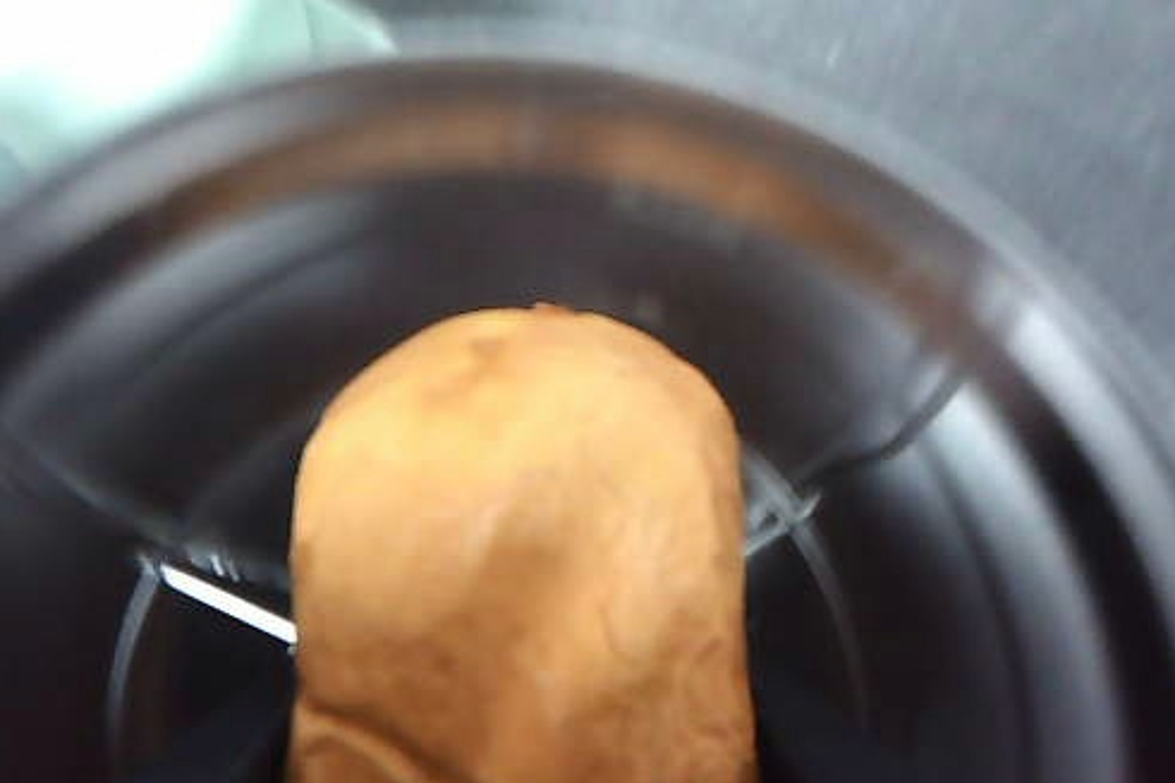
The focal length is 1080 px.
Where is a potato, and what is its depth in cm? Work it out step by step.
Position in the image: (522, 614)
Edge pixels: (297, 650), (745, 650)
Apparent size = 745 - 297 = 448 px
Actual size ~ 3.8 cm
Depth = focal length * actual size / apparent size = 1080 * 3.8 / 448 = 9.2 cm
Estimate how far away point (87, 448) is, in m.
0.13
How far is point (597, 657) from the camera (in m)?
0.09
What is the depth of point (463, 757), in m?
0.08
